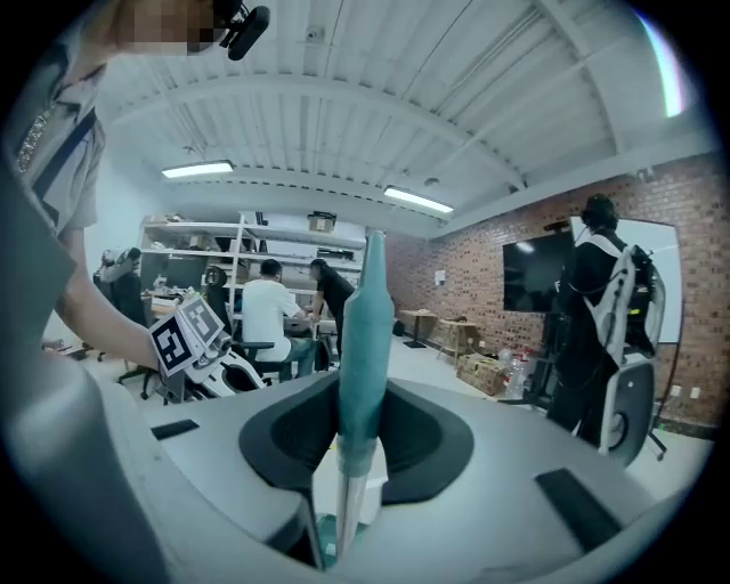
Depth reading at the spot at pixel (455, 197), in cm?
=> 268cm or so.
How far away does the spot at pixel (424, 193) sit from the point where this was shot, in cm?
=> Close to 270cm.
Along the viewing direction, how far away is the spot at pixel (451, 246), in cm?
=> Estimated at 318cm.
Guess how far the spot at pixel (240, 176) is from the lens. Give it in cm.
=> That's 213cm.
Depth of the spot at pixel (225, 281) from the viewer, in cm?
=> Estimated at 124cm.
